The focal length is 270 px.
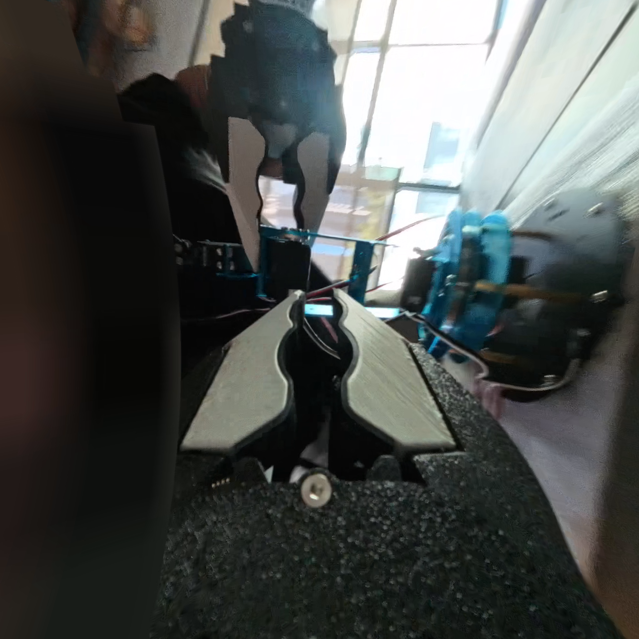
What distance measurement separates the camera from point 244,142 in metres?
0.179

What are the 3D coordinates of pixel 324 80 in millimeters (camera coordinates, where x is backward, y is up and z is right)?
(-183, 163, 4)

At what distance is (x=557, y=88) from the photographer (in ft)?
0.840

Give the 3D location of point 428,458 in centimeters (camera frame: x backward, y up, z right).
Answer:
(-6.1, -3.1, 2.5)

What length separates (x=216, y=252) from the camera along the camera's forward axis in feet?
0.675

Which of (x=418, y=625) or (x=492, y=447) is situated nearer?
(x=418, y=625)

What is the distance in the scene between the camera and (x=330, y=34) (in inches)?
85.08

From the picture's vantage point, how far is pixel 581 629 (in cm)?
3.9

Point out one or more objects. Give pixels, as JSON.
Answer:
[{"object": "thin black wire", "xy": [433, 325]}]

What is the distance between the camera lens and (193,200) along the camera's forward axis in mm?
292

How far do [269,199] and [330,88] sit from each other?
2467 mm

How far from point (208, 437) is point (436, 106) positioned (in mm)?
2950

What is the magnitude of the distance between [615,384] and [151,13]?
3833 millimetres

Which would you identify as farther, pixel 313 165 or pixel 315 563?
pixel 313 165

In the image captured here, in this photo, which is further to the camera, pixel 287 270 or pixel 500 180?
pixel 500 180

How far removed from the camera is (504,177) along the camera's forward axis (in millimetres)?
343

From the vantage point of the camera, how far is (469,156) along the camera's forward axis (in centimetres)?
54.6

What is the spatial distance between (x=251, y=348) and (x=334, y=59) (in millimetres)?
211
